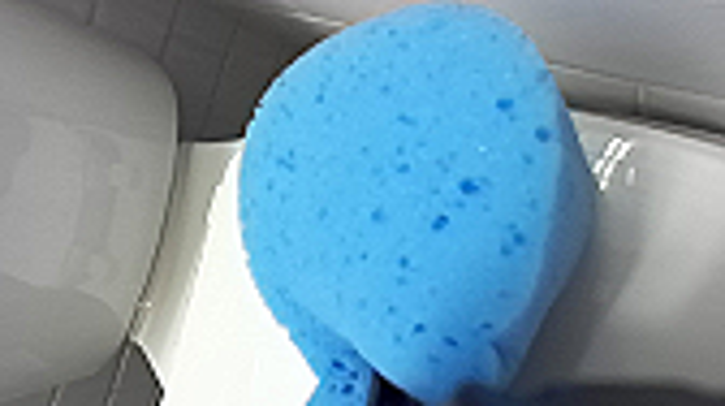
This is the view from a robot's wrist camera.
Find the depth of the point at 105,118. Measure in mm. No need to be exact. 314
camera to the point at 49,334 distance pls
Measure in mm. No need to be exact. 327
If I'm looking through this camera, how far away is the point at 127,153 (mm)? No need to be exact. 326
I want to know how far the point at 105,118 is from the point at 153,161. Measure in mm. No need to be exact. 50
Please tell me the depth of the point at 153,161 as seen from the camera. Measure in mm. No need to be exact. 341
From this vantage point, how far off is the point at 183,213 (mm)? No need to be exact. 354
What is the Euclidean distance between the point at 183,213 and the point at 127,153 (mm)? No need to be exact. 70
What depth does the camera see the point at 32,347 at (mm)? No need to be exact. 324
